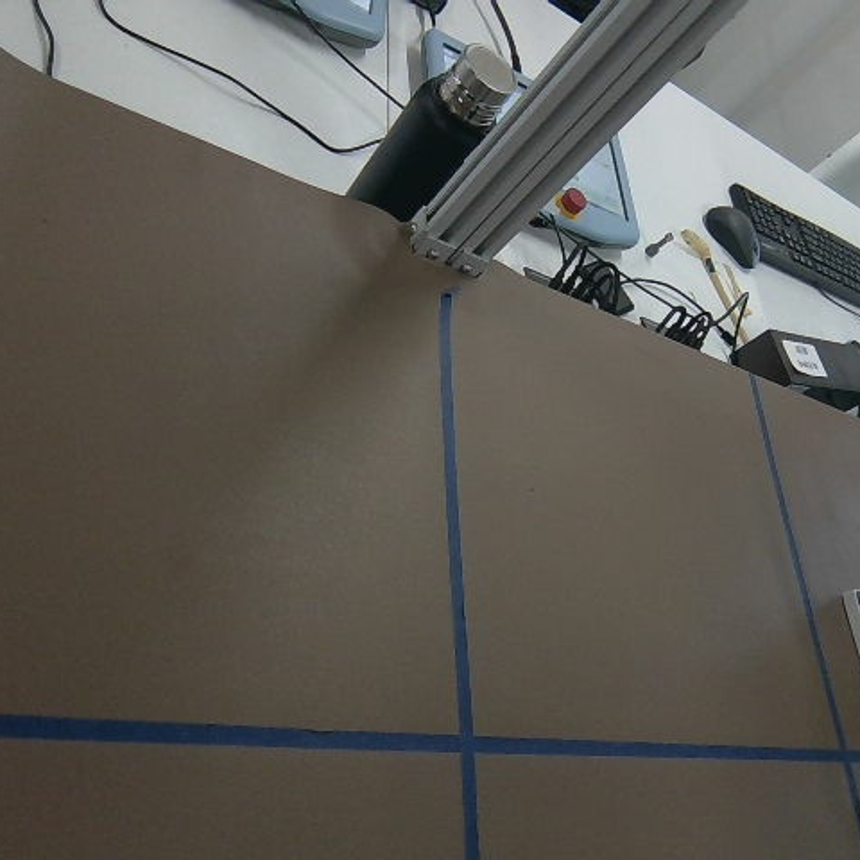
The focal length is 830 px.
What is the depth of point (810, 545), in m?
0.837
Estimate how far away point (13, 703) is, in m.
0.375
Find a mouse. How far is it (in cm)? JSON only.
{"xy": [724, 223], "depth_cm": 122.9}
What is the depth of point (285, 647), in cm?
46.3
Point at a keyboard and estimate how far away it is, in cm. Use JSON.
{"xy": [799, 249], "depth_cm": 137.4}
